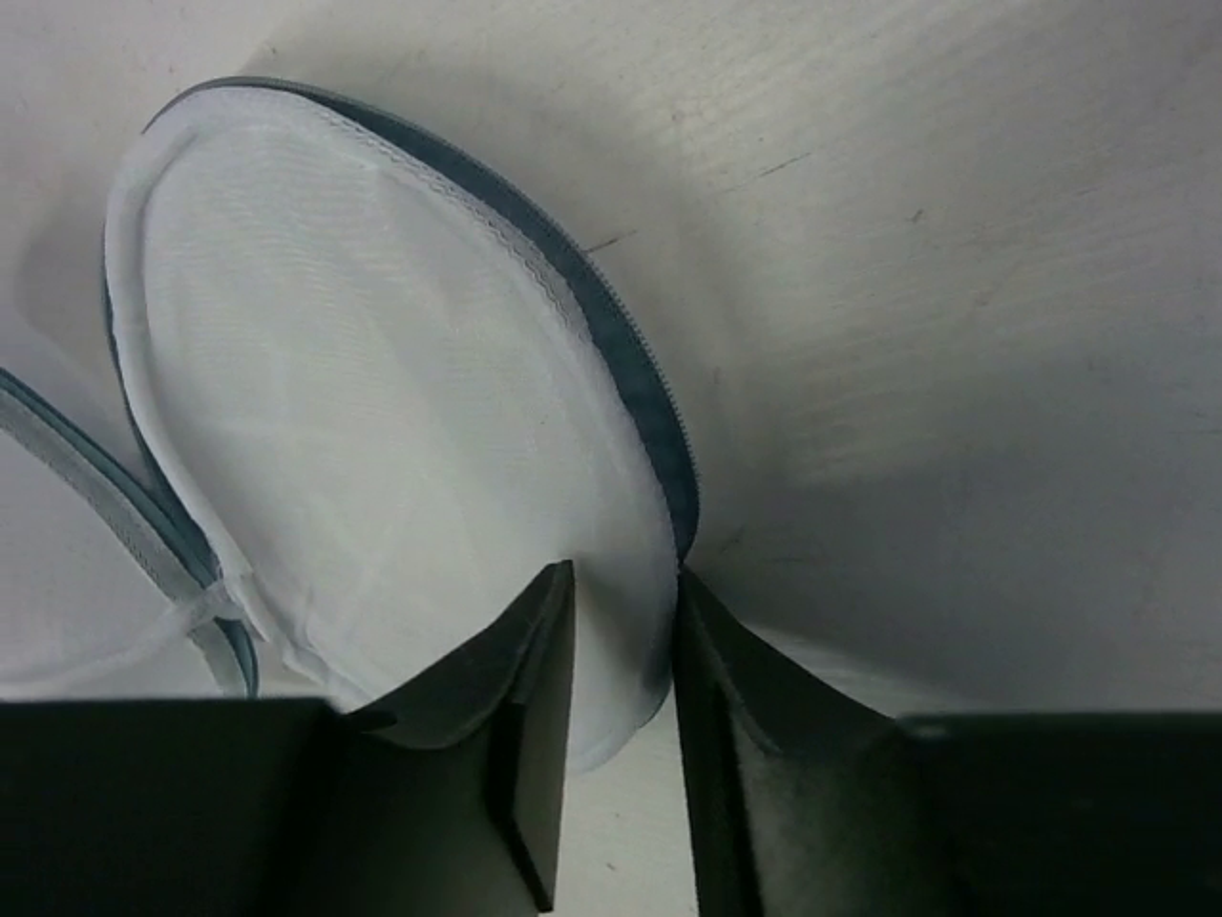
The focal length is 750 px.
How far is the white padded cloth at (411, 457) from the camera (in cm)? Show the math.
Real span ~ 16.3 cm
Edges: (198, 95), (592, 765)
Span in the image = sqrt((592 - 198)**2 + (765 - 95)**2) = 777 px
Depth = focal length * real span / span in the image = 750 * 16.3 / 777 = 15.7 cm
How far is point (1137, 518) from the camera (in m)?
0.097
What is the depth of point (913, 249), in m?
0.097
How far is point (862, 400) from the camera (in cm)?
11.1
